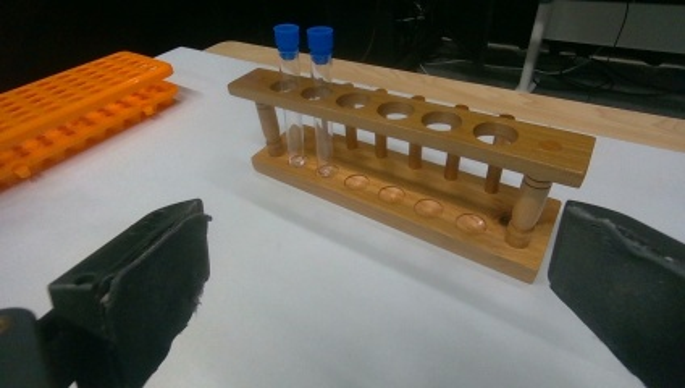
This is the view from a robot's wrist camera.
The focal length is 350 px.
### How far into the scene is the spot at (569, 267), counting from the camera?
About 7.9 cm.

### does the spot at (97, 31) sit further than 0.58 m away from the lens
Yep.

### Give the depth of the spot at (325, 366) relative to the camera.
About 18.9 cm.

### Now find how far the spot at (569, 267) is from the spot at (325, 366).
About 14.7 cm.

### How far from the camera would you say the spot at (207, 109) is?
About 43.0 cm.

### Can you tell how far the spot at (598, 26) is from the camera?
About 131.7 cm.

